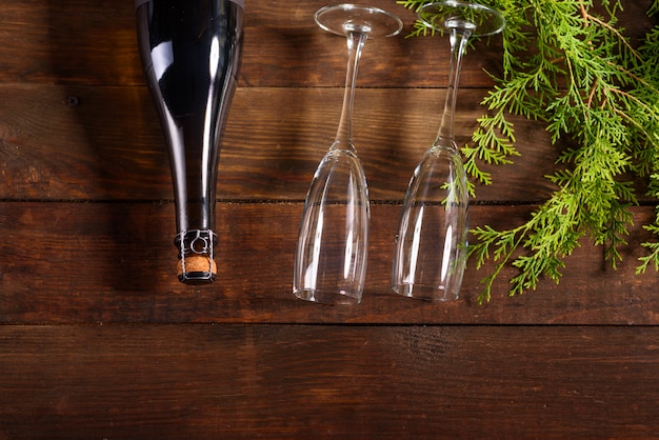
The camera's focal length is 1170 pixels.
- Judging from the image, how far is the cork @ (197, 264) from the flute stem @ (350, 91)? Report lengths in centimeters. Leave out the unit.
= 18.4
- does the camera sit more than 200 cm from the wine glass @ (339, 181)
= No
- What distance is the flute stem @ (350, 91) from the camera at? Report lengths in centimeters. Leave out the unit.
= 93.1
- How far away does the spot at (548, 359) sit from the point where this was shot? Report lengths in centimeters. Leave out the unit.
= 97.3
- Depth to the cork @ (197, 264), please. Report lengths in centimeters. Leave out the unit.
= 89.0
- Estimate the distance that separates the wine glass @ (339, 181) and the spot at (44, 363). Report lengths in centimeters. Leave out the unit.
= 28.7
